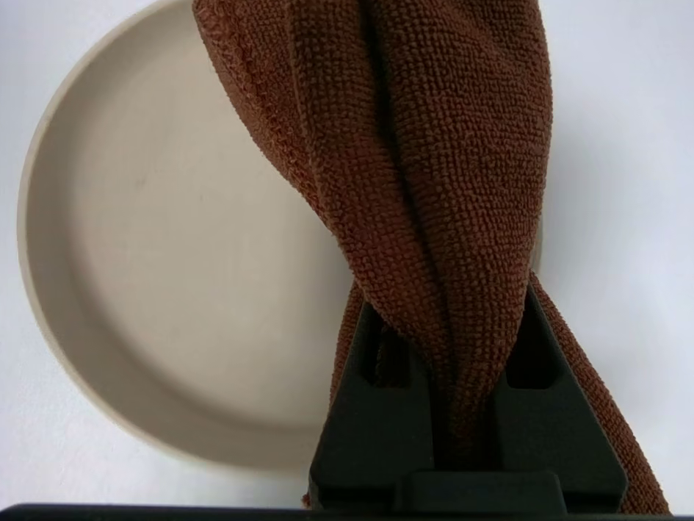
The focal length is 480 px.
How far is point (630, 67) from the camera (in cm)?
30.6
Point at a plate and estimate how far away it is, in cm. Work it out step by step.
Pixel: (186, 277)
Edges: (65, 80), (295, 467)
Span in the image = √((295 - 65)² + (467 - 80)²) = 450 px
Actual span ≈ 18.6 cm
Distance from the camera = focal length × actual span / span in the image = 480 × 18.6 / 450 = 19.8 cm
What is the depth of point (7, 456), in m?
0.201
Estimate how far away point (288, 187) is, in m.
0.231
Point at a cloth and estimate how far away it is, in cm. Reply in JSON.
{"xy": [421, 134], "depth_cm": 8.4}
